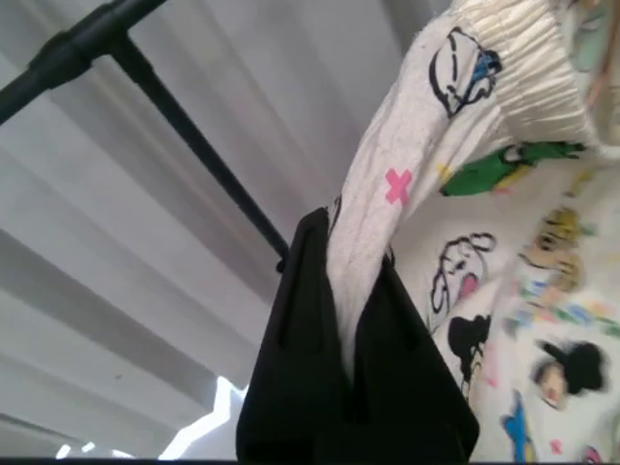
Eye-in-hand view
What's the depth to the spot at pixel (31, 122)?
Its depth is about 0.720 meters.
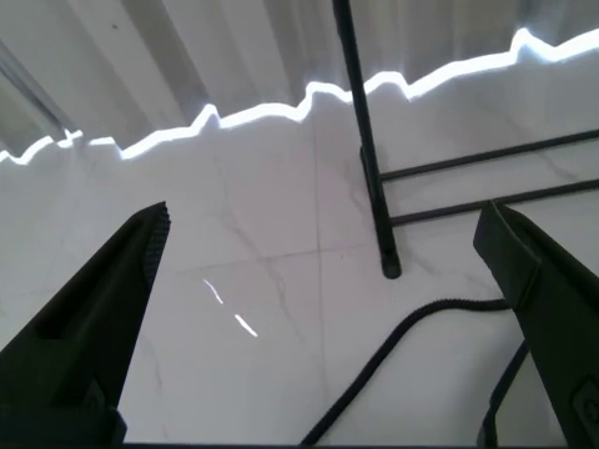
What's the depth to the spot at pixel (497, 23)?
Its depth is about 1.033 meters.
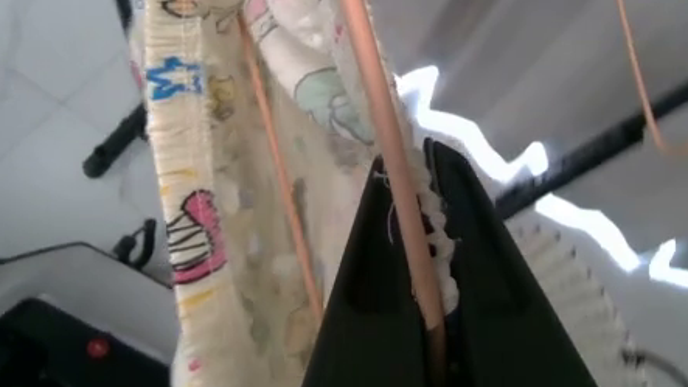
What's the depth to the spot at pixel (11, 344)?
Its depth is about 0.748 meters.
